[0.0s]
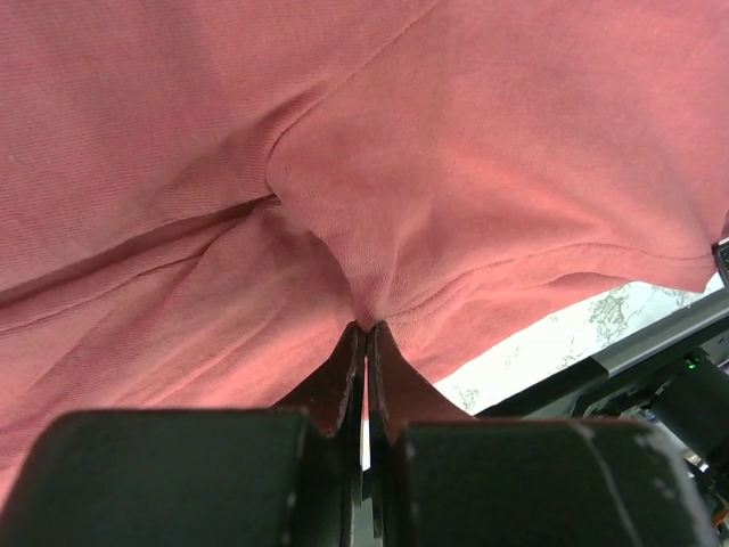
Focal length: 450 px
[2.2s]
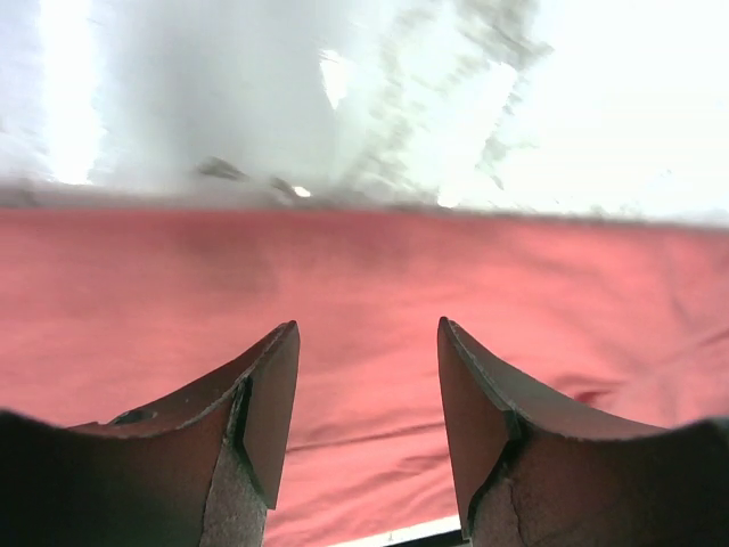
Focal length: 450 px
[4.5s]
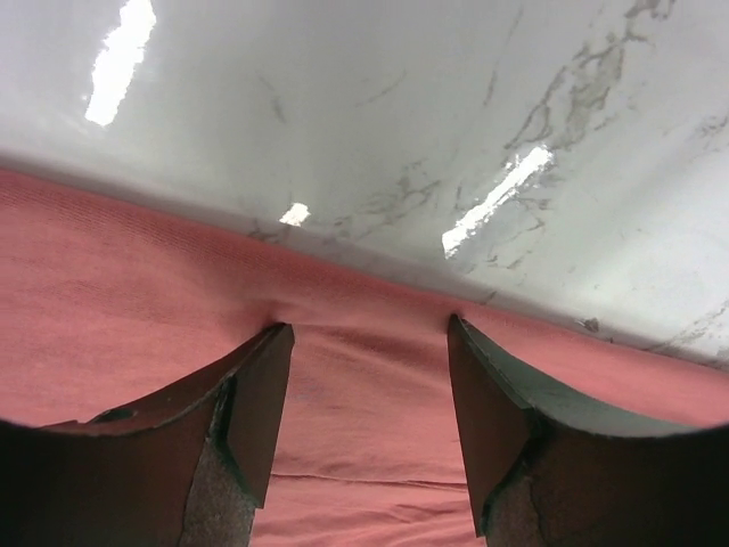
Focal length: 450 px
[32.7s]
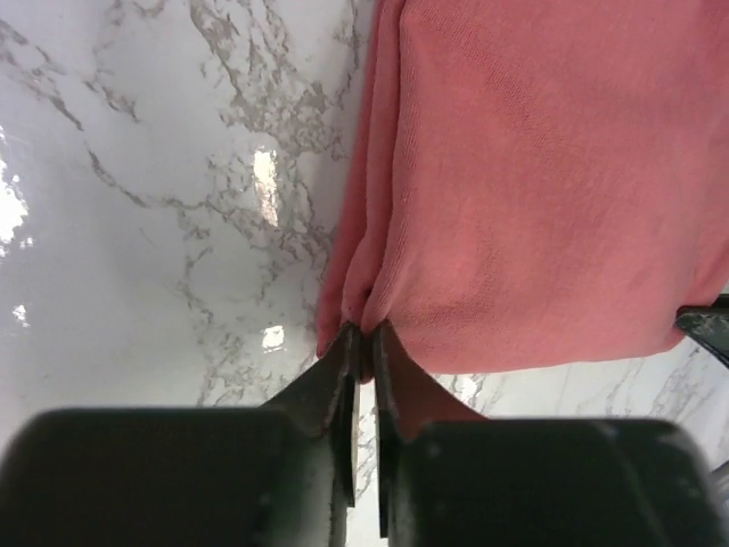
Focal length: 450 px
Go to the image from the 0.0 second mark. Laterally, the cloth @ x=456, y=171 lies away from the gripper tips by 2.9 centimeters right.
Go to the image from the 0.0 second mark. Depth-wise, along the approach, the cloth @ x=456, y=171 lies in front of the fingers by 3.5 centimeters.
